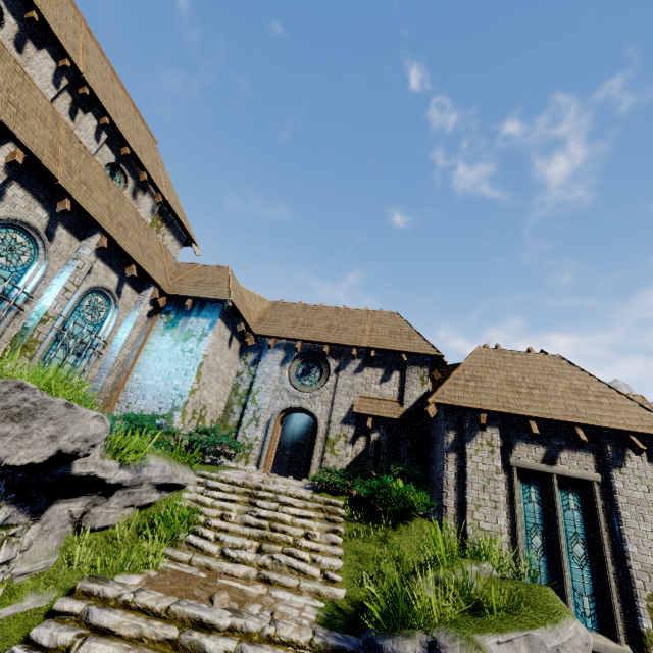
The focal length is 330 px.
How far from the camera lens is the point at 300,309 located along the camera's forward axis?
59.6 feet

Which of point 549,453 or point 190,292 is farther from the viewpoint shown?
point 190,292

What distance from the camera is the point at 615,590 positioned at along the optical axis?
26.6 ft

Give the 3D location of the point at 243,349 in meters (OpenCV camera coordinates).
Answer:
(-4.10, 1.13, 16.09)

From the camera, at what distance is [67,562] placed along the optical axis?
586 cm

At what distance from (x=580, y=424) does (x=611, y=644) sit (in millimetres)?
4970

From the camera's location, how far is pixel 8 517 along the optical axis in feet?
16.1

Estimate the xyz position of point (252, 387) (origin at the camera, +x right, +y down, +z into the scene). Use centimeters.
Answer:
(-338, 277, 1491)

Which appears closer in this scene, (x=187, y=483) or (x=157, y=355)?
(x=187, y=483)

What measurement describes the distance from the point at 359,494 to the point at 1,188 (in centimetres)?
1343

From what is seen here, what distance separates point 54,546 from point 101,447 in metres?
1.73

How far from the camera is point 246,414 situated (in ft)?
47.0

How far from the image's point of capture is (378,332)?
1596 cm

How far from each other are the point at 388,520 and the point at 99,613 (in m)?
6.91

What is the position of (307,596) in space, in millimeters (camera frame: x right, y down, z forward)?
(-369, 5273, 6379)

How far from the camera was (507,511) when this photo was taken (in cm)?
915

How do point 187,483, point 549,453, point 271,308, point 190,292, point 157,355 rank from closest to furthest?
1. point 187,483
2. point 549,453
3. point 157,355
4. point 190,292
5. point 271,308

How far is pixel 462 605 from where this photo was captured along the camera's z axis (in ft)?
15.9

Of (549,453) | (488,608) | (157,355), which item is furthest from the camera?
(157,355)

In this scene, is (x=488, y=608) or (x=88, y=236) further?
(x=88, y=236)

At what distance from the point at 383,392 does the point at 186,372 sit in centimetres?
811

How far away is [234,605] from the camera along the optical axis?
574cm

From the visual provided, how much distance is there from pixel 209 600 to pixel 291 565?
1.85 meters
